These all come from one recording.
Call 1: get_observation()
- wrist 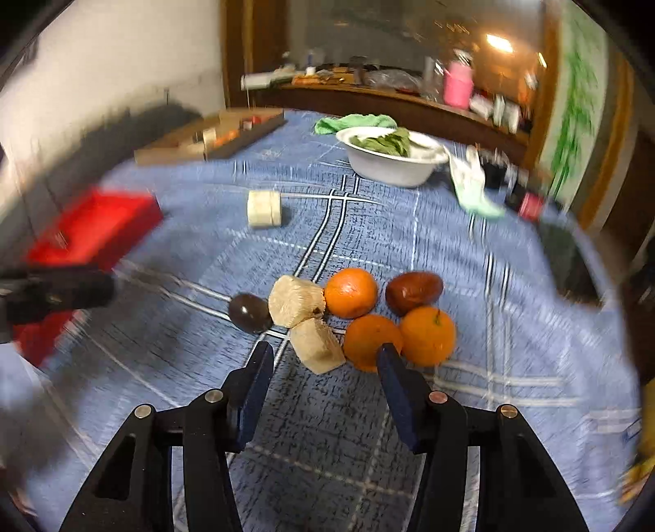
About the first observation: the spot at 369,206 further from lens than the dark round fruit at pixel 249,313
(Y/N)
Y
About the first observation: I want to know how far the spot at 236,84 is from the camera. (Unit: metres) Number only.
1.055
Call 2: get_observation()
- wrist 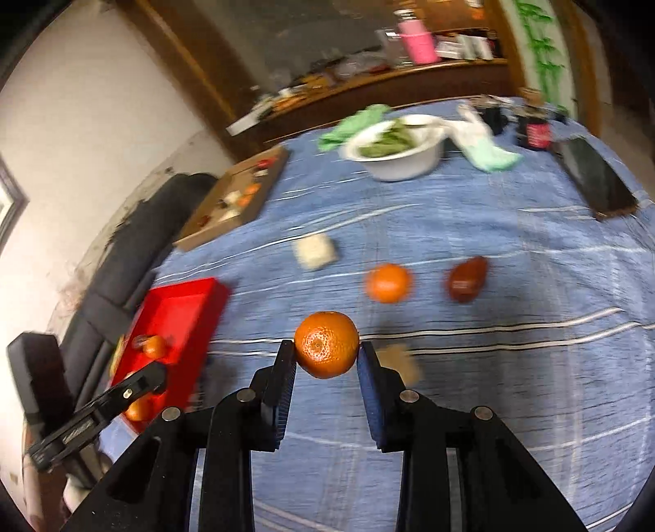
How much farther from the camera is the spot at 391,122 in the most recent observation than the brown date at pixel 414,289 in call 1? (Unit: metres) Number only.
0.169
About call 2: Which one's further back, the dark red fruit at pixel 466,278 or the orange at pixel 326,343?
dark red fruit
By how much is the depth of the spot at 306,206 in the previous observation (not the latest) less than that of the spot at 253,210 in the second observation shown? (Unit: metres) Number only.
0.179
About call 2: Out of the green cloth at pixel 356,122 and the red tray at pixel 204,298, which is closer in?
red tray
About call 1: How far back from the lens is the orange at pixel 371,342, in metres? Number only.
0.129
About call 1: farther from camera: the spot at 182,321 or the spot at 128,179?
spot at 128,179
